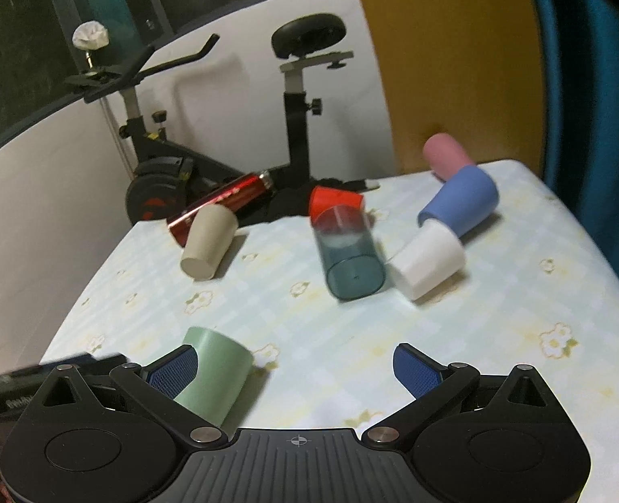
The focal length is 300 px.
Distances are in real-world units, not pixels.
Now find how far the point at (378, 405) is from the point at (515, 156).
They're about 50.6 cm apart.

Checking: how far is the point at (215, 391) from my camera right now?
Roughly 22.5 cm from the viewpoint.

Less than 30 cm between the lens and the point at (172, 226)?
no

